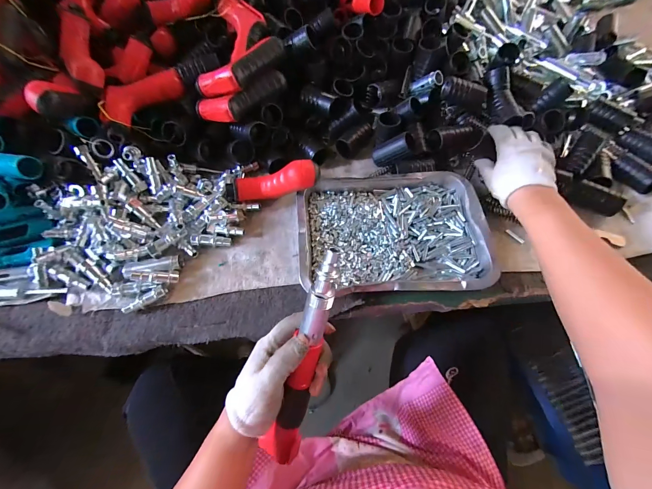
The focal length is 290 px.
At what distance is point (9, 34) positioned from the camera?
0.43 meters

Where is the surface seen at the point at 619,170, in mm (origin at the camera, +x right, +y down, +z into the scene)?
(459, -116, 451)

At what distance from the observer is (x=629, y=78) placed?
52.2cm

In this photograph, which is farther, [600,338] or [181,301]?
[181,301]

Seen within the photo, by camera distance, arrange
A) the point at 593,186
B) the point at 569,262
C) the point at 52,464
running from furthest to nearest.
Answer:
the point at 52,464 → the point at 593,186 → the point at 569,262

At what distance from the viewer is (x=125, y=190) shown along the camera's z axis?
0.42 metres

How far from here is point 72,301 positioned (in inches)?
14.85

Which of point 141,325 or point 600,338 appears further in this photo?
point 141,325

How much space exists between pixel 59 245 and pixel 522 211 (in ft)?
1.97

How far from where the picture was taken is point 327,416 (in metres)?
0.82

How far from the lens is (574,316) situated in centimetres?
29.1

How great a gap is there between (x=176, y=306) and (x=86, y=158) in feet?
0.84

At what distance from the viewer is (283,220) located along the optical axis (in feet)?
1.42

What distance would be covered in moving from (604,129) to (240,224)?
2.010ft

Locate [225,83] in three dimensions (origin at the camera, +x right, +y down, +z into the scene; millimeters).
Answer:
(-140, -224, 400)

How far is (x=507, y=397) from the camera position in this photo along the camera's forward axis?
1.570ft

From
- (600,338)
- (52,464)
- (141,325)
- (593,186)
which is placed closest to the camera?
(600,338)

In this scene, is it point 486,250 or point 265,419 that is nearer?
point 265,419

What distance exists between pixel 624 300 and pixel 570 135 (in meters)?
0.35

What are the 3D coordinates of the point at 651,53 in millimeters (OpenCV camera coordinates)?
(712, -418, 630)

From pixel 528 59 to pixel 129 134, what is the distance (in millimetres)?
728

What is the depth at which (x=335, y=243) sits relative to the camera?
0.40 m

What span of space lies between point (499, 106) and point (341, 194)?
0.29 meters
